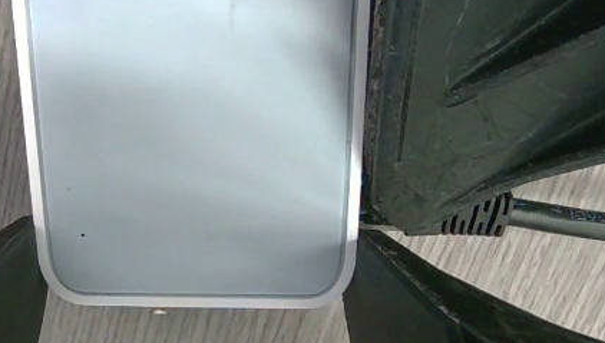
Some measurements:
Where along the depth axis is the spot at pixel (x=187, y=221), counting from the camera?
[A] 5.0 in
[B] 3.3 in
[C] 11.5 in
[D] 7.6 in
[A]

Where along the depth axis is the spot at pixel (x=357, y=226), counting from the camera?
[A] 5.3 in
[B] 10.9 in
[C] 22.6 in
[A]

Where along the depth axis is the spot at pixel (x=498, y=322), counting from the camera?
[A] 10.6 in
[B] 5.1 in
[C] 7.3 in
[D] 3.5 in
[D]

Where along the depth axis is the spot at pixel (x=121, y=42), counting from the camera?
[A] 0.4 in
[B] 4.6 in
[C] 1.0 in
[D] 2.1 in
[B]

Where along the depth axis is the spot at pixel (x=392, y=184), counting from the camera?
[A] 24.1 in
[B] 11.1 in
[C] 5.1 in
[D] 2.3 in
[C]

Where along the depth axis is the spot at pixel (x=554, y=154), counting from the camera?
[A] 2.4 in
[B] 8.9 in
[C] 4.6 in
[C]

